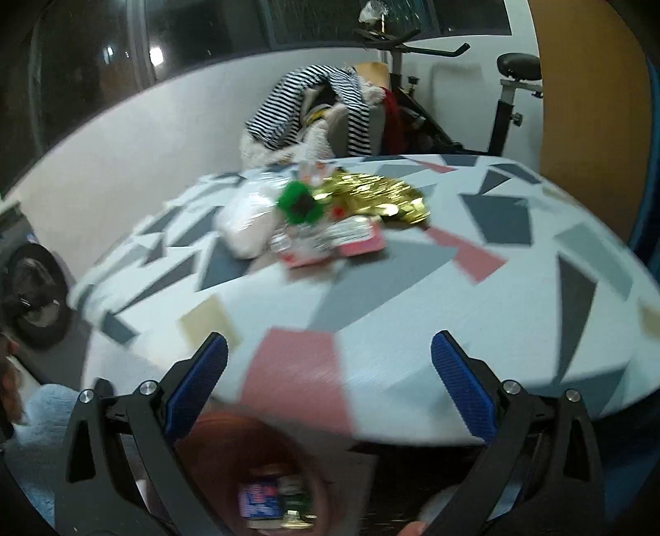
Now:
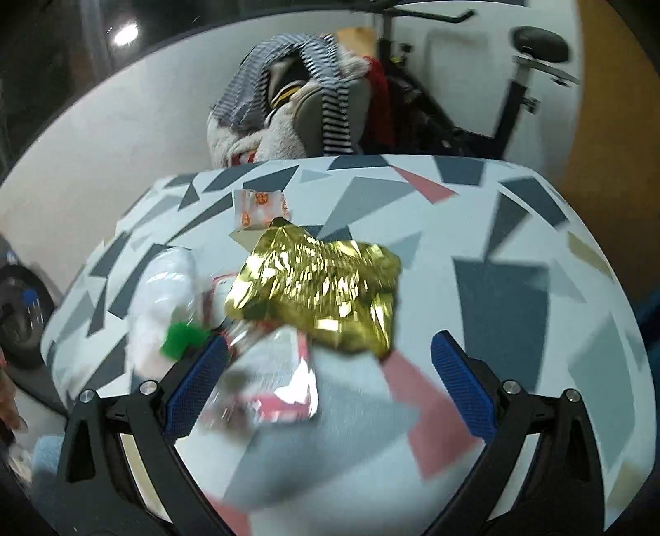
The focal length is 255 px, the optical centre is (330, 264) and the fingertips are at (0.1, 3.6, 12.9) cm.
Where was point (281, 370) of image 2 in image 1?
[355, 232]
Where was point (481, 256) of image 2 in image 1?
[478, 193]
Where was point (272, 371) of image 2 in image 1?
[349, 233]
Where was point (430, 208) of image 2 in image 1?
[439, 175]
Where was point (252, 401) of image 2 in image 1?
[337, 247]
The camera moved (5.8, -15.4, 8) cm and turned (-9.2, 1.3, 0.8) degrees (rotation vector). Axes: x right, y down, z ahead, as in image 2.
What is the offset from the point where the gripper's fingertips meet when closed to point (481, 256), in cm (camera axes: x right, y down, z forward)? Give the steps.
In image 1: (478, 193)
Lens distortion: too large to triangulate
Depth ≈ 23.0 cm
Right of the camera ≈ 15.6 cm
Down from the camera ≈ -0.8 cm
From the fingertips = (right, down, depth) − fingertips = (15.6, -0.8, 23.0) − (0.1, 3.6, 12.9) = (15.5, -4.4, 10.1) cm
If I closed now, would that point be between the fingertips? no
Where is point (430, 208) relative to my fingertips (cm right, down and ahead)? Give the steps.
In image 1: (439, 175)
Lens distortion: too large to triangulate
Depth ≈ 29.9 cm
Right of the camera ≈ 12.6 cm
Down from the camera ≈ -7.1 cm
From the fingertips = (right, down, depth) − fingertips = (12.6, -7.1, 29.9) − (0.1, 3.6, 12.9) = (12.5, -10.7, 17.0) cm
If I closed now, would that point be between the fingertips? no
